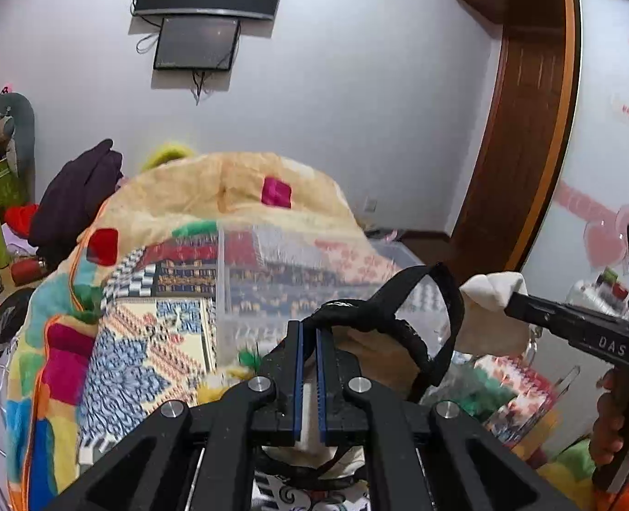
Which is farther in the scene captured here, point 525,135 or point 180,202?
point 525,135

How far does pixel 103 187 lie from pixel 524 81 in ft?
8.346

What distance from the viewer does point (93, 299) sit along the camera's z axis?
0.380 metres

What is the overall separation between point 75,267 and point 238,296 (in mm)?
415

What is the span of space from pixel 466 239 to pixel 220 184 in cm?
207.6

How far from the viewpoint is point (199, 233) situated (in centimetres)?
50.9

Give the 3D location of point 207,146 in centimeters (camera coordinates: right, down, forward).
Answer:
(-57.1, -58.5, 135.3)

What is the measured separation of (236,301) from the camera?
317mm

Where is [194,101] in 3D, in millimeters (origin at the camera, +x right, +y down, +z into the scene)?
(-611, -790, 1203)

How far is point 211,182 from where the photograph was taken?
0.676 meters

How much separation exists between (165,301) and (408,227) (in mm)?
2106

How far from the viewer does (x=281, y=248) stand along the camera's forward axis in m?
0.483

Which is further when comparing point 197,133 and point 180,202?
point 197,133

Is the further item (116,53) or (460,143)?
(460,143)

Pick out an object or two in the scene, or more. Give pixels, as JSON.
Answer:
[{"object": "black strappy garment", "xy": [408, 328]}]

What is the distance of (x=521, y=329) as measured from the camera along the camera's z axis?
0.166 m

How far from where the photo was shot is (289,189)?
2.531 feet

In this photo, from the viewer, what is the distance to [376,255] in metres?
0.411
